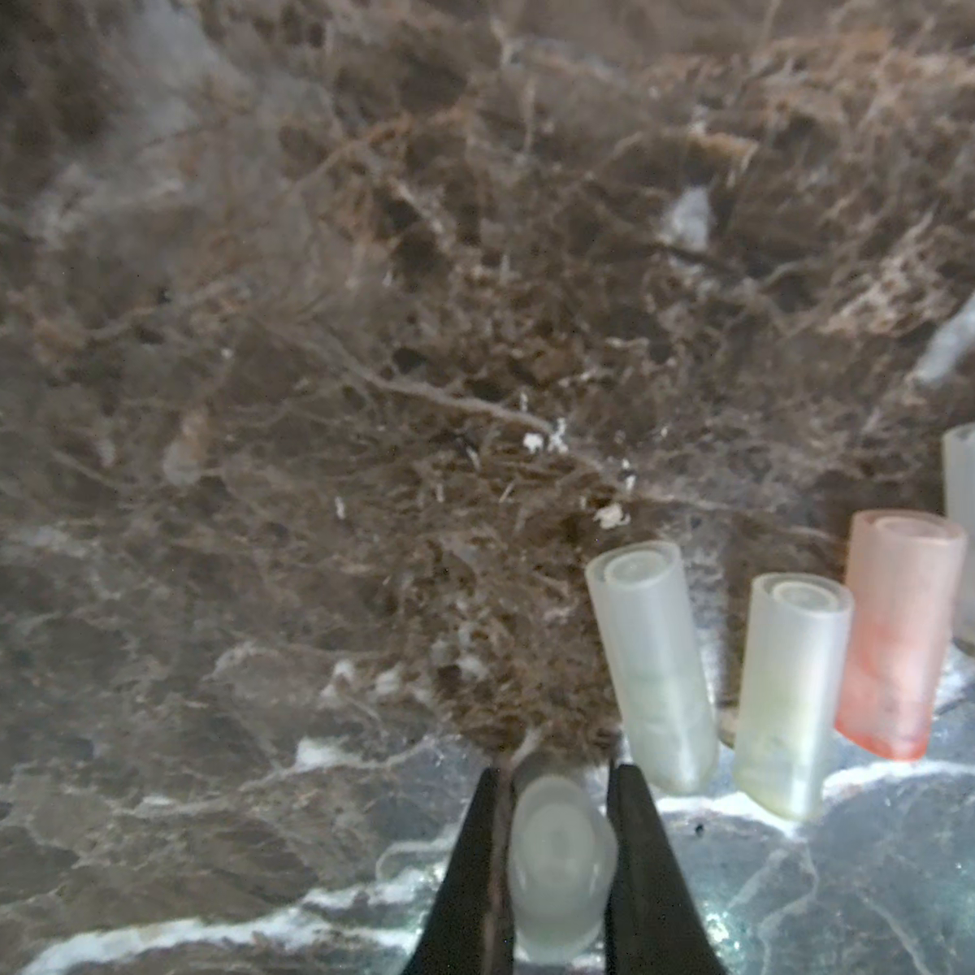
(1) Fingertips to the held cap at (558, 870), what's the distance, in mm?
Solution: 26 millimeters
